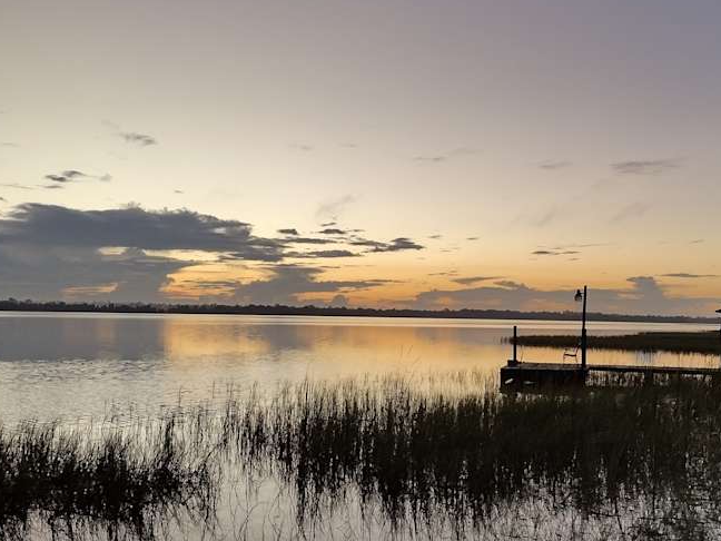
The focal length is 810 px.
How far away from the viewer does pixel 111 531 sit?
11.4 meters

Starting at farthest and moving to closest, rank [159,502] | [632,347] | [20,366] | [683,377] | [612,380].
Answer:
[632,347], [20,366], [612,380], [683,377], [159,502]

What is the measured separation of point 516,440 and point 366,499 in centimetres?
344

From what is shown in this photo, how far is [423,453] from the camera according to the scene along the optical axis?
14.4 m

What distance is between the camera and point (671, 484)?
1214cm

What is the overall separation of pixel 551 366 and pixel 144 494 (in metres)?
23.7

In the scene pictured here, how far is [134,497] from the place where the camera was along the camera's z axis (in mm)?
12856

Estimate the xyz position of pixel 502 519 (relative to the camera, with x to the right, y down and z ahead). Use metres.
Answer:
(1.99, 3.48, 11.15)

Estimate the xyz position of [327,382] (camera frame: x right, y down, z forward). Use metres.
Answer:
(-1.43, 5.14, 37.35)

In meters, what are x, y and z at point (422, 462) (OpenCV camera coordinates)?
(1.10, 3.35, 14.05)

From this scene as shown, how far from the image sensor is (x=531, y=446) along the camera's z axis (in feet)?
47.5

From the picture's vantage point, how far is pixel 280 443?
17.4 m

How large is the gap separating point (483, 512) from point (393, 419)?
5462 millimetres

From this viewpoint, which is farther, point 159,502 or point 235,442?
point 235,442

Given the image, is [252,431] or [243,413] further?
[243,413]

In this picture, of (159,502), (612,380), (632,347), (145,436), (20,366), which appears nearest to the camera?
(159,502)

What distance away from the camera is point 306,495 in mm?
13494

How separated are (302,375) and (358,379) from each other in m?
5.27

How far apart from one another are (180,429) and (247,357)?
39.6m

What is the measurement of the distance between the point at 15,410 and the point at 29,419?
3.58m

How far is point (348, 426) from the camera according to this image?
16521mm

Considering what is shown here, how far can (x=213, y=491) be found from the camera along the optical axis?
13985 mm
